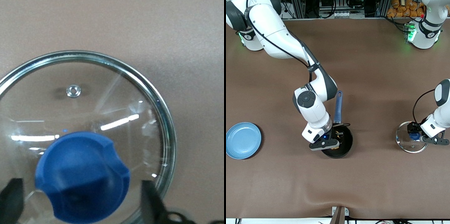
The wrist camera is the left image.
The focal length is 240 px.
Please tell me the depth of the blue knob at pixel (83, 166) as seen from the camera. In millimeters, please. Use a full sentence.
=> Measured from the camera, the blue knob at pixel (83, 166) is 156 mm away.
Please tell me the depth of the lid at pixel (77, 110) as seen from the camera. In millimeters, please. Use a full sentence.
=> Measured from the camera, the lid at pixel (77, 110) is 204 mm away.
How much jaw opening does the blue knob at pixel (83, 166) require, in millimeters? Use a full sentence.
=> The blue knob at pixel (83, 166) is approximately 52 mm in width.
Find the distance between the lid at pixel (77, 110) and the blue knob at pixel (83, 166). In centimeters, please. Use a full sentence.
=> Going straight from the lid at pixel (77, 110) to the blue knob at pixel (83, 166) covers 6.0 cm.
